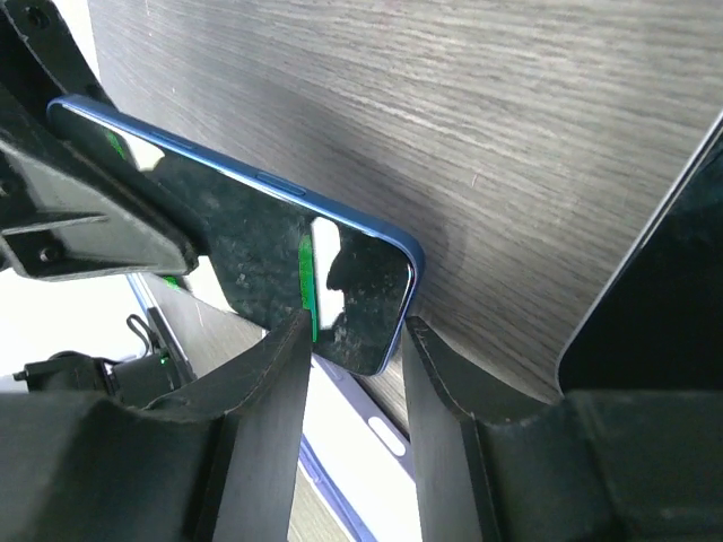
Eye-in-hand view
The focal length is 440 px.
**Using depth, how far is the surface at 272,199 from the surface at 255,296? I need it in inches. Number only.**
1.8

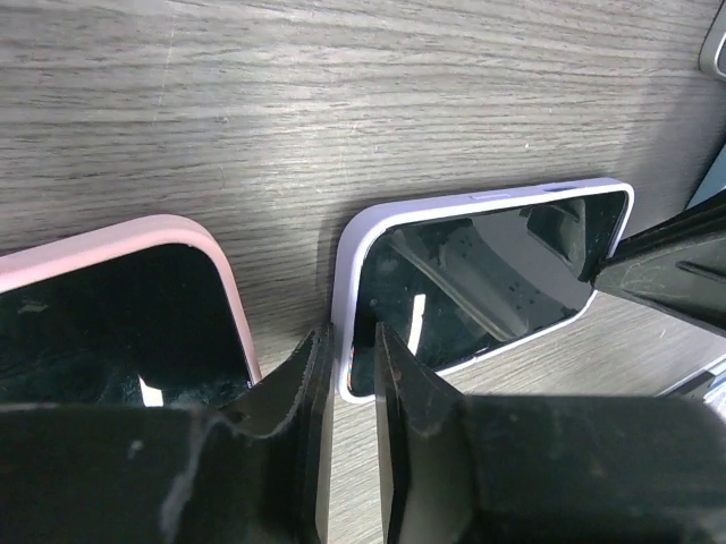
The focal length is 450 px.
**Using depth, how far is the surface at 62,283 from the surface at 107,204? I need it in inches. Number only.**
0.8

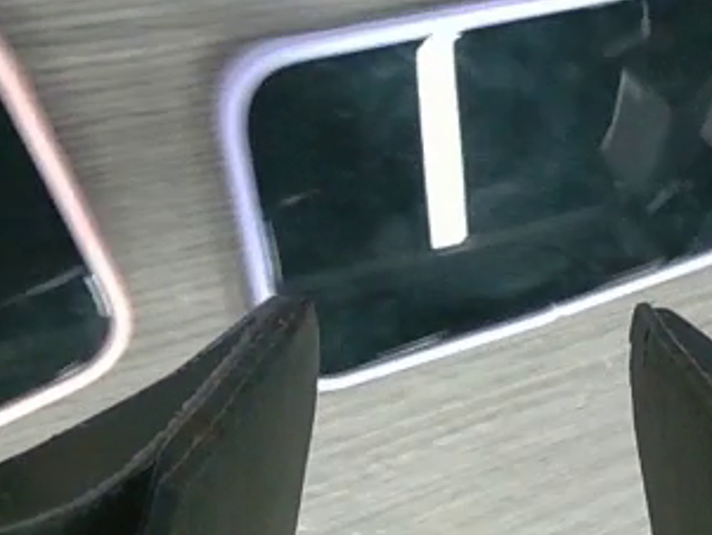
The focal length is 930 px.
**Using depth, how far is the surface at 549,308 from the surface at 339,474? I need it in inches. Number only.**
2.5

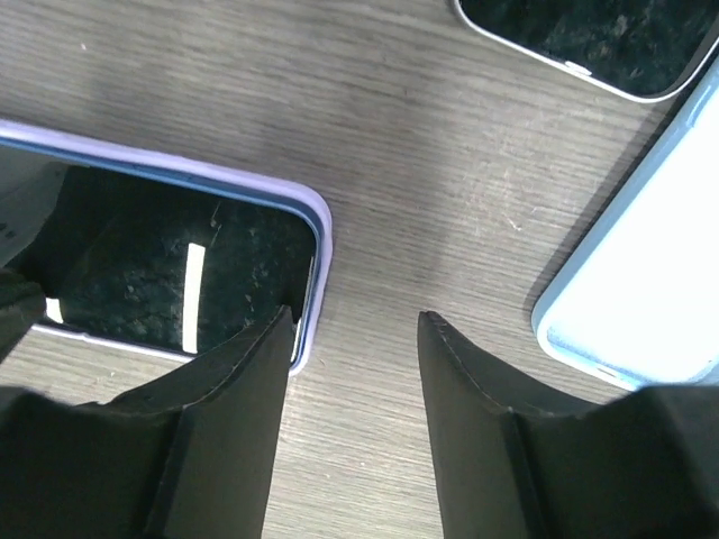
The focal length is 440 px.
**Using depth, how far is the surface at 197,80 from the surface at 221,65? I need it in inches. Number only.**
0.4

